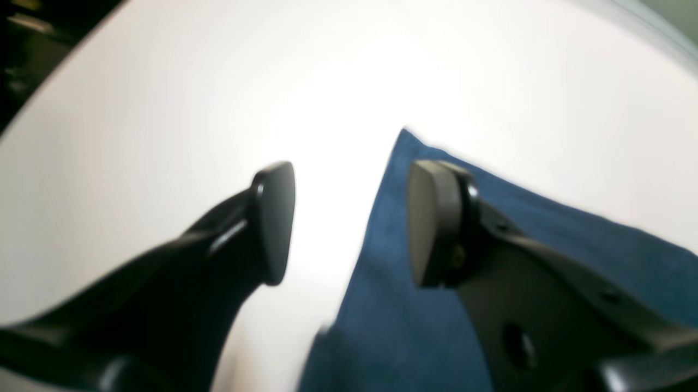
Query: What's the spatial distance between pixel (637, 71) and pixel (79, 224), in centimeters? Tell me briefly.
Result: In the real scene, pixel (637, 71) and pixel (79, 224) are separated by 62.4 cm, point to point.
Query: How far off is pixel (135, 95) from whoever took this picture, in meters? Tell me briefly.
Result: In camera coordinates, pixel (135, 95) has a depth of 0.272 m.
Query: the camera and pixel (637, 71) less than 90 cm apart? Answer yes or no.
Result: Yes
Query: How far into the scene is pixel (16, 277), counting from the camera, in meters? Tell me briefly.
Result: The range from the camera to pixel (16, 277) is 0.207 m.
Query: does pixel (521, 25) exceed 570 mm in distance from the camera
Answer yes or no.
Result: No
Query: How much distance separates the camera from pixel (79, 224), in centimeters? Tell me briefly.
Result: In camera coordinates, pixel (79, 224) has a depth of 22.6 cm.
